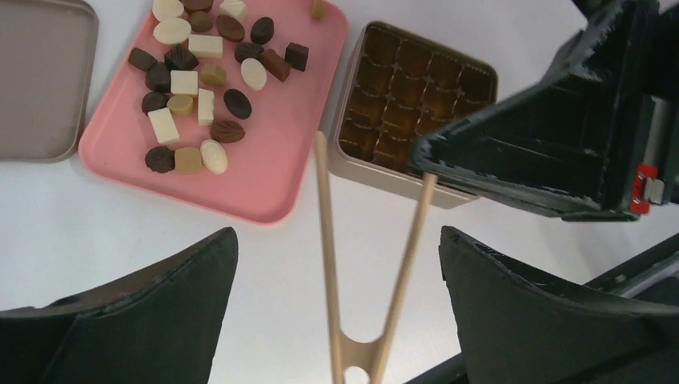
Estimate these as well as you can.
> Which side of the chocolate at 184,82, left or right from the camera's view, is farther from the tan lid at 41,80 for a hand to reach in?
Right.
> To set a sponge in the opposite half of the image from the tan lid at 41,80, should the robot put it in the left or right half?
Right.
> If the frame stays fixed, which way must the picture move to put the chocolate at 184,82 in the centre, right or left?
Right.
